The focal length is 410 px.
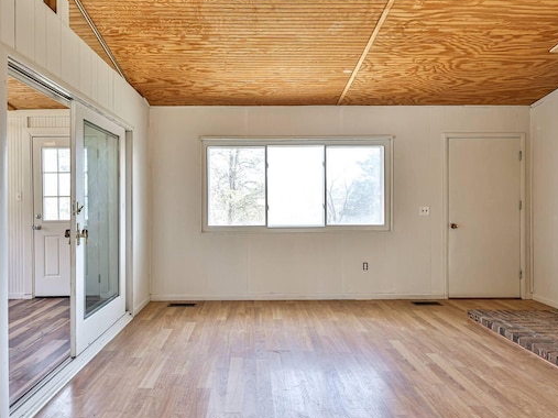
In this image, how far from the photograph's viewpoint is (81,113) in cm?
306

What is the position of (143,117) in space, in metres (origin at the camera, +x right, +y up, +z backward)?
(-1.62, 1.09, -4.75)

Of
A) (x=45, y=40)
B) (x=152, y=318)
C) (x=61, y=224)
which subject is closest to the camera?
(x=45, y=40)

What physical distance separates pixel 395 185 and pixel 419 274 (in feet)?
3.82

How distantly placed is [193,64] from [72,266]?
2252 mm

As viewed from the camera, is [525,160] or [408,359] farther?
[525,160]

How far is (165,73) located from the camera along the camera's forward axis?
413 cm

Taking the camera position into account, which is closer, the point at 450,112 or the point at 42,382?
the point at 42,382

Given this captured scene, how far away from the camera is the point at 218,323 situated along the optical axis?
4074mm

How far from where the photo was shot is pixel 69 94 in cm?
283

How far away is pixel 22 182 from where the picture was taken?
501 centimetres

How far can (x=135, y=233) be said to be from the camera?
14.4 feet

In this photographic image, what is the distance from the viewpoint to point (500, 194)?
17.3 feet

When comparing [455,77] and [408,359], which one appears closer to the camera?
[408,359]

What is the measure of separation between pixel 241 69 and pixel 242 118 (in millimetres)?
1008

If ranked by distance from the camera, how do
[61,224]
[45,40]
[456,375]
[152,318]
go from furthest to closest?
[61,224] > [152,318] > [456,375] > [45,40]

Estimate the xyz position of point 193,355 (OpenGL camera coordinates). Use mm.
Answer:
(-688, -1174, -3201)

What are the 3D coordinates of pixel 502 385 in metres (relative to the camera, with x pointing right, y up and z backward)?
(1.48, -1.17, -2.78)

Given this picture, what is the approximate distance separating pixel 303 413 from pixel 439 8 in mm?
3116

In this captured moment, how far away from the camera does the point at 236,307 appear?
4.73m

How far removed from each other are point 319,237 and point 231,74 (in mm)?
2225

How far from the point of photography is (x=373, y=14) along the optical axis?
10.9 ft

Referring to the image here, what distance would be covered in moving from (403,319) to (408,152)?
6.89 feet
